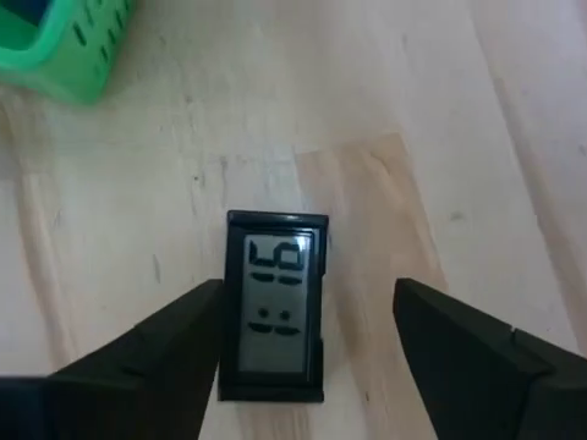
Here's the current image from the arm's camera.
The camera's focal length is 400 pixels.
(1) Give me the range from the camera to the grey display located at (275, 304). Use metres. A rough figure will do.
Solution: ~0.12 m
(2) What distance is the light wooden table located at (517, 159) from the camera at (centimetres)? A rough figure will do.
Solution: ~16 cm
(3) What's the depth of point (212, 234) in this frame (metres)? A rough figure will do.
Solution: ~0.14 m
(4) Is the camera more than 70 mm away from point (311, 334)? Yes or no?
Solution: yes
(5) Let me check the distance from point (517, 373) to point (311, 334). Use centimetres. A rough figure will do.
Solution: ~7 cm
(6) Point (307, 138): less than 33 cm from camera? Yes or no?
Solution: yes
